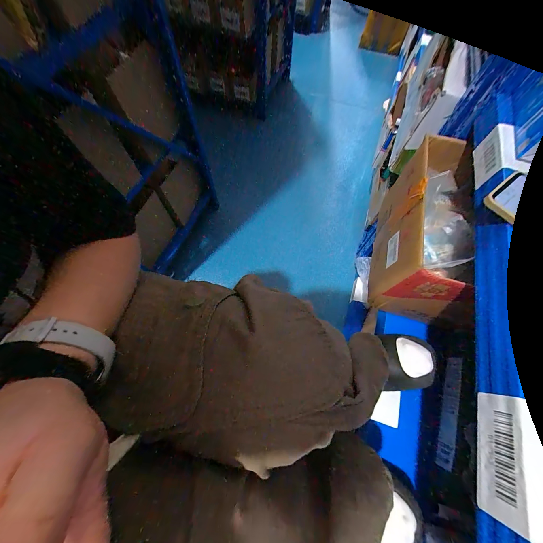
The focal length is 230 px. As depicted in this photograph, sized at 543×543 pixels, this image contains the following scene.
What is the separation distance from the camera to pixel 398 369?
1.407 ft

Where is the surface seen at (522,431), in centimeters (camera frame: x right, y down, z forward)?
(21.8, 13.9, 19.8)

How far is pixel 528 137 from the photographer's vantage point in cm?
32.0

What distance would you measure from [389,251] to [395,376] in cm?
23.8

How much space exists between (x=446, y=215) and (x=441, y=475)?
47.4 centimetres

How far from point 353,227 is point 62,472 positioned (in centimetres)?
107.8

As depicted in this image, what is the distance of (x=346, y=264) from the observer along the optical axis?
99.9 cm

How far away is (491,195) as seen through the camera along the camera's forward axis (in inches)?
11.38

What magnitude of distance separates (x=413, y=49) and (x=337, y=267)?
135.5 cm

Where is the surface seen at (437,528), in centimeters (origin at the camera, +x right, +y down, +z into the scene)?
(26.5, 41.1, 36.5)

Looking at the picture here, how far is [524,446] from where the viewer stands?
194 mm

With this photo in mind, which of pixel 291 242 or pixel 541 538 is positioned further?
pixel 291 242

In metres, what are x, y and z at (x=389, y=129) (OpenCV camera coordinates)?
(0.509, -0.610, 0.983)

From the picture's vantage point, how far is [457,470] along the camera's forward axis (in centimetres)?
38.6

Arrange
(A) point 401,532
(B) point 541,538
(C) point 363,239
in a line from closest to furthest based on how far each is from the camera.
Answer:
(B) point 541,538 < (A) point 401,532 < (C) point 363,239

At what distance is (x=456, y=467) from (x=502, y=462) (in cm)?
27.0

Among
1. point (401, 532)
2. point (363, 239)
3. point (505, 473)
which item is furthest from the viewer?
point (363, 239)

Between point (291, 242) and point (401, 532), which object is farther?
point (291, 242)

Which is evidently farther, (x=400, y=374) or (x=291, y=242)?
(x=291, y=242)

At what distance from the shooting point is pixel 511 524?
18.2 centimetres

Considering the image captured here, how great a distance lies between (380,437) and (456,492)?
0.410 ft

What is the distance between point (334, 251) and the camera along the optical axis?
1.023m

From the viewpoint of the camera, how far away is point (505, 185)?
294 mm
